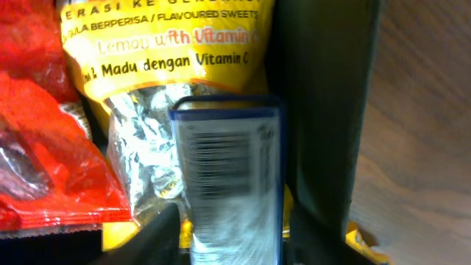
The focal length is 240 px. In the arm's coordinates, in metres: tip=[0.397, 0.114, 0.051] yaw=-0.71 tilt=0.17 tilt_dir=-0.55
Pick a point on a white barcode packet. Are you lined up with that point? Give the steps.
White barcode packet: pixel (229, 137)
Where the gripper would land: (232, 219)
Error right in the image ≈ -0.002 m
Error up in the image ≈ 0.039 m
Image right, in the arm's axes = (cos(yaw), sin(yaw)) = (cos(-0.71), sin(-0.71)) = (0.758, -0.652)
Image up, in the arm's axes = (-sin(yaw), cos(yaw)) = (0.652, 0.758)
Move = error right × image right + error up × image up = -0.002 × (0.758, -0.652) + 0.039 × (0.652, 0.758) = (0.024, 0.031) m
Goal = tip + move = (0.397, 0.114) + (0.024, 0.031) = (0.421, 0.145) m
Length of the move = √(0.024² + 0.031²) = 0.039 m
Lined up (within 0.02 m)? 0.039 ≥ 0.02, so no
